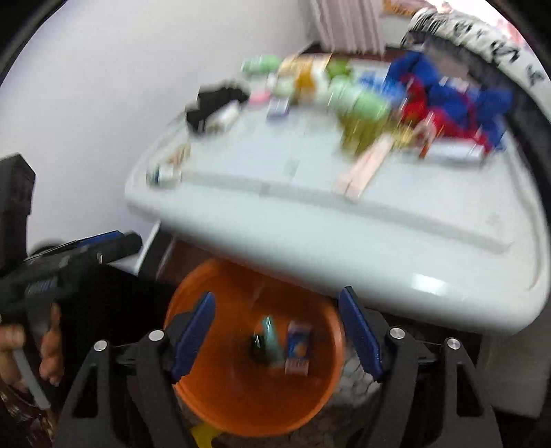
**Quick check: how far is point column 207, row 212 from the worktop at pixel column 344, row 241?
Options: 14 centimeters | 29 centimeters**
14 centimeters

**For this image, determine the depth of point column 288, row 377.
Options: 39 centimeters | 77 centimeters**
39 centimeters

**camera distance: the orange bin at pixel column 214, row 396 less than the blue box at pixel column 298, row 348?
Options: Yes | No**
Yes

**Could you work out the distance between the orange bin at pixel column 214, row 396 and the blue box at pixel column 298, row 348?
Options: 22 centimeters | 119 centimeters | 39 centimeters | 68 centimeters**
22 centimeters

